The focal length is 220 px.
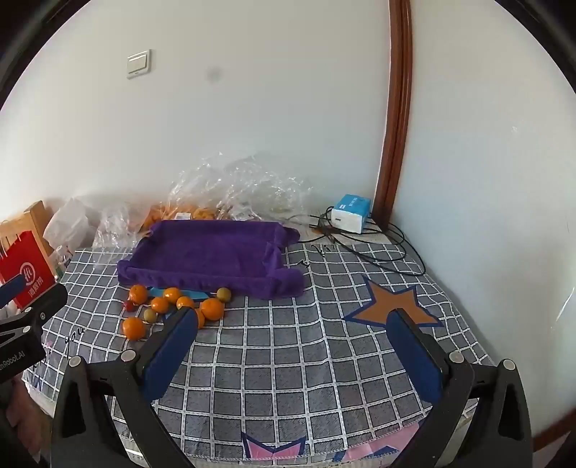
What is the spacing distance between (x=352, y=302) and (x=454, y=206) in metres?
0.336

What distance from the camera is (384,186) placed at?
2.244 feet

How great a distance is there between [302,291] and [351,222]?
0.890ft

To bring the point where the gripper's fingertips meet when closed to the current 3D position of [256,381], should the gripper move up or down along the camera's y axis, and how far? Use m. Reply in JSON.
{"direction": "down", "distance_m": 0.150}

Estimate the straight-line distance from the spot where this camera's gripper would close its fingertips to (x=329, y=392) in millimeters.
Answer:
202

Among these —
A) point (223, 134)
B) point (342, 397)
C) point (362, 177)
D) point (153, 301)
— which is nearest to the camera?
point (342, 397)

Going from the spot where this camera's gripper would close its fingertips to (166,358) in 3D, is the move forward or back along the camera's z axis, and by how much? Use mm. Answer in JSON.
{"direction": "back", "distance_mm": 58}

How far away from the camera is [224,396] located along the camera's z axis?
0.781 feet

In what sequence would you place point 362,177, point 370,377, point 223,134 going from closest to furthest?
point 370,377, point 223,134, point 362,177

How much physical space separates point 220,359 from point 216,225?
350 millimetres

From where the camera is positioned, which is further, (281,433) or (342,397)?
(342,397)

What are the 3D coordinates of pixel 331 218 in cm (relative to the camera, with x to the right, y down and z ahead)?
(11.6, -8.0, 65.4)

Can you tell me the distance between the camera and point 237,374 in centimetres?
26.6

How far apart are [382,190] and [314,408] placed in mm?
670

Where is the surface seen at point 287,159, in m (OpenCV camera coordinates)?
(-0.013, -0.259, 0.637)

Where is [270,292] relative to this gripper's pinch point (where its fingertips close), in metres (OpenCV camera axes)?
(-0.039, 0.047, 0.256)

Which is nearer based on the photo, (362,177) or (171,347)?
(171,347)

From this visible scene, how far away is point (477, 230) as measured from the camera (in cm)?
34.8

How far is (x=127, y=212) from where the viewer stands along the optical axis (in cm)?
50.7

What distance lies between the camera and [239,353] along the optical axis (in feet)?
0.980

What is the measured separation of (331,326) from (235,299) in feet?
0.579

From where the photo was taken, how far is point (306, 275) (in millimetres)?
443

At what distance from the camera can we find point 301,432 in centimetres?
20.5

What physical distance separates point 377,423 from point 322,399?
88 millimetres

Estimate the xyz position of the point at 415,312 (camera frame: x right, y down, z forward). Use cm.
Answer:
(23.3, 12.7, 36.1)

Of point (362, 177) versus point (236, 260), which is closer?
point (236, 260)

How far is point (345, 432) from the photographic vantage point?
200 mm
